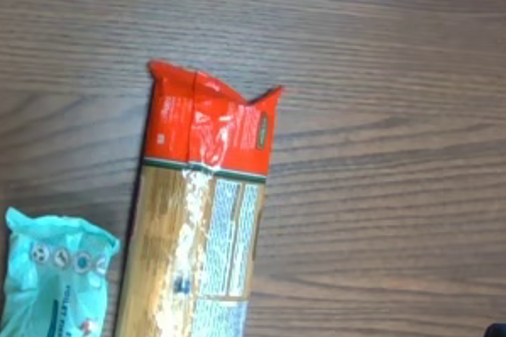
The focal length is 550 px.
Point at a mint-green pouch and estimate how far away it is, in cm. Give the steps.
Position in the image: (61, 249)
Endpoints: (5, 308), (102, 323)
Apparent size = sqrt((102 - 5)**2 + (323 - 308)**2) = 98 px
Physical size ~ 6.2 cm
Distance from the camera = focal length * physical size / apparent size = 550 * 6.2 / 98 = 34.8 cm
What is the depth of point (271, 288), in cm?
39.7
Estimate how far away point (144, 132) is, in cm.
38.3
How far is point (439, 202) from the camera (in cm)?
41.7
